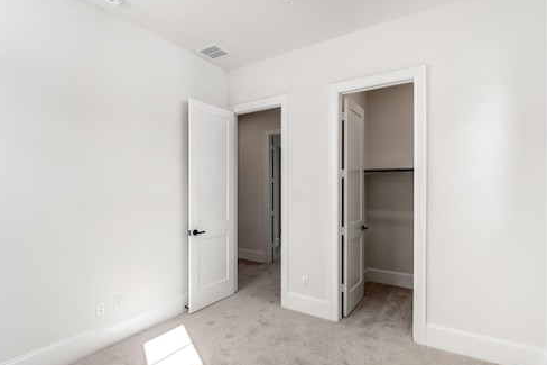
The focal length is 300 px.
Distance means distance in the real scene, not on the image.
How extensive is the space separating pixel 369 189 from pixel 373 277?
1.26 m

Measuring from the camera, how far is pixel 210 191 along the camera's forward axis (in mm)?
3345

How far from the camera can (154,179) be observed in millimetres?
2862

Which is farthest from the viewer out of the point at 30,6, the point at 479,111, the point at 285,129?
the point at 285,129

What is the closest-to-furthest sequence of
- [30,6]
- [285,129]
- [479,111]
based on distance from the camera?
[30,6], [479,111], [285,129]

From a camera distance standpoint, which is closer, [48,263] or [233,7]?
[48,263]

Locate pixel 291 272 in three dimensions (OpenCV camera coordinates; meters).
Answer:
(0.20, 1.00, 3.29)

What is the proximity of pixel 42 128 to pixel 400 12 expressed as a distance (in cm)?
303

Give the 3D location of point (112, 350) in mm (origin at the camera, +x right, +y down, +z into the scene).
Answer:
(-1323, 1380, 2324)

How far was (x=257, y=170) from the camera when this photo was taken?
5.39 meters

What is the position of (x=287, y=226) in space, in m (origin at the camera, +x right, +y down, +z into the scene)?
(0.15, 0.49, 3.32)

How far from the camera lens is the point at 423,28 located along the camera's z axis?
265 cm

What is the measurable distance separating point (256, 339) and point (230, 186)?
1.74 meters

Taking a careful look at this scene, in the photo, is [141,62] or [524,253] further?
[141,62]

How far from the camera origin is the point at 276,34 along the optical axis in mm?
2971

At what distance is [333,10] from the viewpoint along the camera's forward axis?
2.62m

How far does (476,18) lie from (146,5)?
2.64 metres

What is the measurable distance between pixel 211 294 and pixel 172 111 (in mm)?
2060

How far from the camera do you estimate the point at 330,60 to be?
10.2 feet

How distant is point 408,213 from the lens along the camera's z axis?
4.10 meters

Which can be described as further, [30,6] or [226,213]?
[226,213]

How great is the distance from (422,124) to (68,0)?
2.98 metres

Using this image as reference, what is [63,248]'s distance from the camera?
2.15 meters
